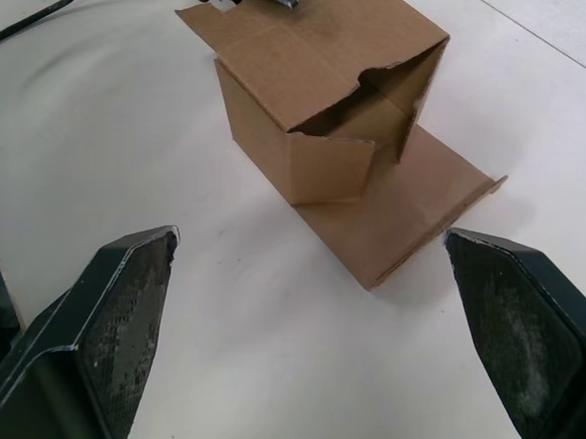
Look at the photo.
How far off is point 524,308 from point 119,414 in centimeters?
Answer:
approx. 7.3 cm
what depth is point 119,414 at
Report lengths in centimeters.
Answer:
approx. 6.7 cm
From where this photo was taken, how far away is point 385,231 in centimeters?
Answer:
approx. 20.8 cm
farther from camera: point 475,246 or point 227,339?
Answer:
point 227,339
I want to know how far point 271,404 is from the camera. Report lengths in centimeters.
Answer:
approx. 16.9 cm
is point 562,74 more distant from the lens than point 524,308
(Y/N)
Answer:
Y
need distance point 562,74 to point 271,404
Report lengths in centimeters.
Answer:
approx. 26.6 cm
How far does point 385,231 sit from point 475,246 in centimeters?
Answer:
approx. 12.2 cm
